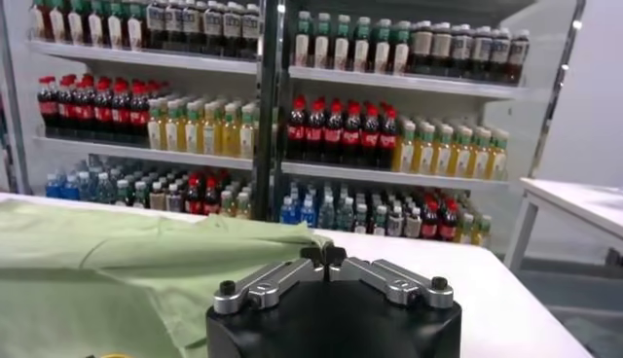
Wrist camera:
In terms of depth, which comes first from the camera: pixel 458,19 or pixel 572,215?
Looking at pixel 458,19 and pixel 572,215, the camera sits closer to pixel 572,215.
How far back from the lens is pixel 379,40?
From where the picture was taken, pixel 379,40 is about 1165 millimeters away.
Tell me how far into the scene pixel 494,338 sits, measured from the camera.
The estimated depth of pixel 494,338 from the camera is 346 millimeters.
